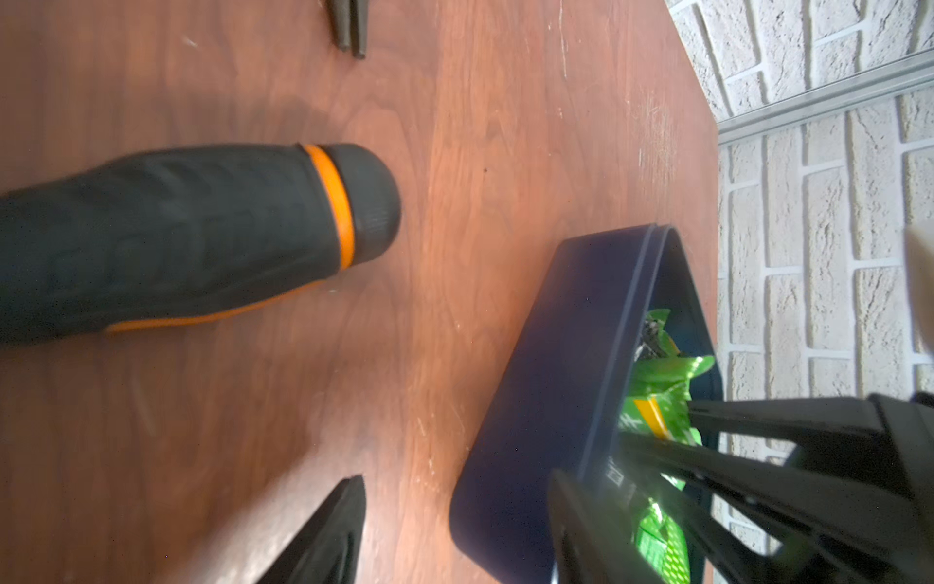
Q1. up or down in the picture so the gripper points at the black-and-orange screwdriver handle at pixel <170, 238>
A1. Up.

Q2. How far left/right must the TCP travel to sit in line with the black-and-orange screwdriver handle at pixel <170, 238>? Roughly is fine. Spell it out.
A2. Left five centimetres.

